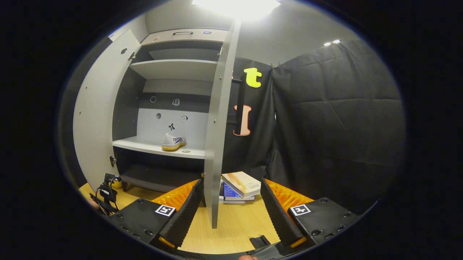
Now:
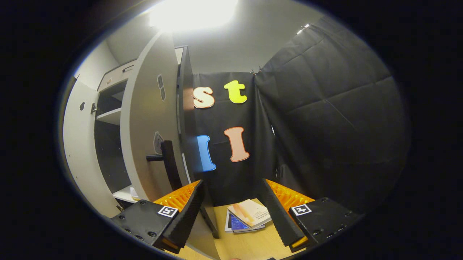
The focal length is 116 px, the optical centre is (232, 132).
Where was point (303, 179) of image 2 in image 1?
[291, 165]
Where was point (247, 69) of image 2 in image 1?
[268, 62]
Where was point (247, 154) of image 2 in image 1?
[248, 131]
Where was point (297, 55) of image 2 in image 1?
[315, 62]
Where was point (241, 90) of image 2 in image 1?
[257, 77]
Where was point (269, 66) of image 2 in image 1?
[288, 65]
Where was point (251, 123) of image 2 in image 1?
[258, 106]
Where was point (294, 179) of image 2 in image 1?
[283, 165]
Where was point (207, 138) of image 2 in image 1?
hidden
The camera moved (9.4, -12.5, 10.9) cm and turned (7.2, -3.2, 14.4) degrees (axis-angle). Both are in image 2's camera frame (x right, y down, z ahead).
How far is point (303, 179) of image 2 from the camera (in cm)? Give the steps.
Same point in image 1: (291, 165)
Lens distortion: too large to triangulate
Depth by eye ≈ 70.3 cm
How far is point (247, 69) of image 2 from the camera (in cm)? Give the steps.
Same point in image 1: (268, 62)
Lens distortion: too large to triangulate
Depth by eye ≈ 114.2 cm
